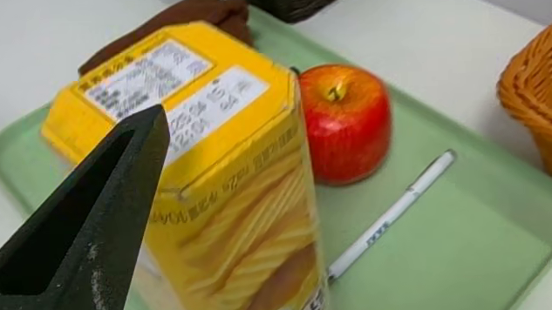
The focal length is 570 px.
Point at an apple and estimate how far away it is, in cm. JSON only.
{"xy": [346, 101], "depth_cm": 37.5}
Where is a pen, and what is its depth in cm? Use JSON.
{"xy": [443, 162], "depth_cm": 41.8}
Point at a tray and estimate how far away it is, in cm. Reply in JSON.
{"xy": [423, 299], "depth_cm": 35.0}
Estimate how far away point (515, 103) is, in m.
0.335
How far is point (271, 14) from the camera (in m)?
0.551
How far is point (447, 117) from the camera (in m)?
0.443
